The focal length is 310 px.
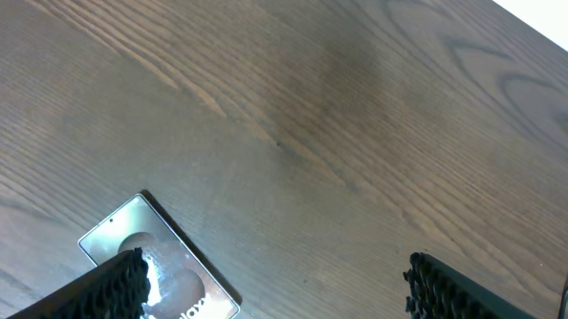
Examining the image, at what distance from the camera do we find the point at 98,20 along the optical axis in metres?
0.344

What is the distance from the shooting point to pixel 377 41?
0.403 metres

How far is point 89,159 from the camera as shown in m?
0.325

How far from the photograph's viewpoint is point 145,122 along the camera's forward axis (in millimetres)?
339

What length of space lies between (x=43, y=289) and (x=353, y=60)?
1.385 ft

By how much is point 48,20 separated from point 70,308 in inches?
15.35

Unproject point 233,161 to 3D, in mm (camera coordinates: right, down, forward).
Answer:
(-57, 3, 351)

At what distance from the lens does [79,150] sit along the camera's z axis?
0.324m

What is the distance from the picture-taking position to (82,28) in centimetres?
34.0

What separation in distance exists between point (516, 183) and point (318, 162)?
277 millimetres

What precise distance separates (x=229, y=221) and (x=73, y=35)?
265mm

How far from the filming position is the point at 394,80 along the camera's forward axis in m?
0.400

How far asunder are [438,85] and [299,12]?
20.5cm

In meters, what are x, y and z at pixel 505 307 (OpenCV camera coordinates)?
(0.046, 0.031, 0.064)

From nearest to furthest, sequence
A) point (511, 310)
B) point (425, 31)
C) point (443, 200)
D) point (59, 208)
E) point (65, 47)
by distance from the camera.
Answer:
point (511, 310), point (59, 208), point (65, 47), point (443, 200), point (425, 31)

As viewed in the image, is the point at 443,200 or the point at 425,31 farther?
the point at 425,31

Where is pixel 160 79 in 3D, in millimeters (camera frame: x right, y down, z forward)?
(-139, -90, 348)

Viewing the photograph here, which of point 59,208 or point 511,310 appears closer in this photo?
point 511,310

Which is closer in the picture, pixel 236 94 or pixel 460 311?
pixel 460 311

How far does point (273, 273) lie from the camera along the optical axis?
34.3 cm

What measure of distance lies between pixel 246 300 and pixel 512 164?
387mm

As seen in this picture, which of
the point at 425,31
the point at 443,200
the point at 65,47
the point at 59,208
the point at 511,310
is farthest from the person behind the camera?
the point at 425,31

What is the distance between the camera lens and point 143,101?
34.2 centimetres
